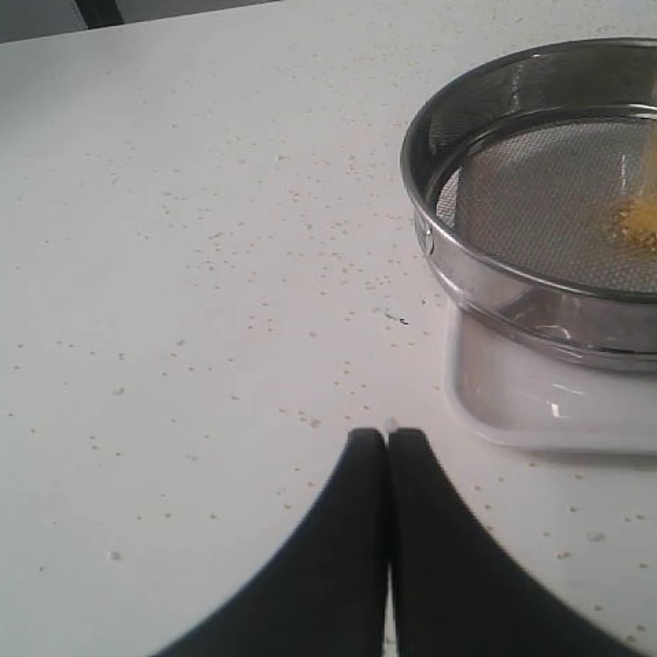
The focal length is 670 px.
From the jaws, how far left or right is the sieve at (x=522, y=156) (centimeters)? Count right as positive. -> +8.0
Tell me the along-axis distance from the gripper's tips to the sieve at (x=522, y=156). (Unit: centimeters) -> 28.0
